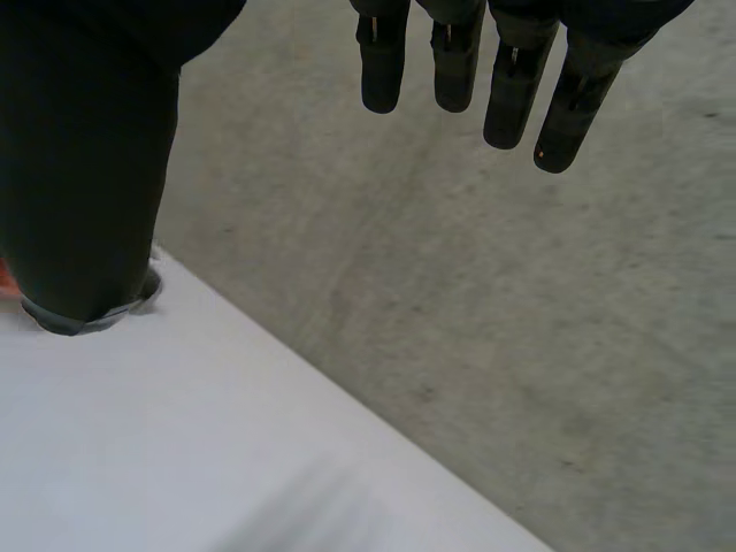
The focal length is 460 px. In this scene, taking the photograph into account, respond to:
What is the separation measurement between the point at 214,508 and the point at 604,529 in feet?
1.639

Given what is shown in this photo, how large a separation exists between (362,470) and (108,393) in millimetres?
284

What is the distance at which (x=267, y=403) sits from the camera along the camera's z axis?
54.3cm

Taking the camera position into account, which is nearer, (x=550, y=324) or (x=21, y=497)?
(x=21, y=497)

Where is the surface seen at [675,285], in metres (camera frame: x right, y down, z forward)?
(0.382, 0.017, 0.550)

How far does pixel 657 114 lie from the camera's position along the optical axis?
1.827ft

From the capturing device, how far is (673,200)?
1.807ft

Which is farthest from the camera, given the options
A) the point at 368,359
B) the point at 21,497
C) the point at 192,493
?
the point at 368,359

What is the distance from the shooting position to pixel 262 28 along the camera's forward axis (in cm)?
75.5

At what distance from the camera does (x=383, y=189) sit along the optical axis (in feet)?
2.234

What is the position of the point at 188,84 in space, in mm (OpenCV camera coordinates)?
(-316, -338, 810)

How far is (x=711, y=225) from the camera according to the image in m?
0.537

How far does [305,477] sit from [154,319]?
11.10 inches

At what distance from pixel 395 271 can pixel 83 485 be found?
458 millimetres

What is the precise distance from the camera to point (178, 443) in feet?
1.328

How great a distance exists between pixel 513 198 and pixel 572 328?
0.189 meters

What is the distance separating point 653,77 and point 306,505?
24.97 inches

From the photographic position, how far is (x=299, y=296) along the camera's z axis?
729 mm

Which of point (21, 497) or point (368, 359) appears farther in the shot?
point (368, 359)

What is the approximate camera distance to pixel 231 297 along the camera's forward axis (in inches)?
30.43

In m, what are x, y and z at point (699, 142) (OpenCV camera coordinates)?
(0.405, -0.157, 0.541)

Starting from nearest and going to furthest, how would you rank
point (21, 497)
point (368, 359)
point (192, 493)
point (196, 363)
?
point (21, 497)
point (192, 493)
point (196, 363)
point (368, 359)

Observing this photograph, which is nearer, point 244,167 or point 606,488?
point 606,488
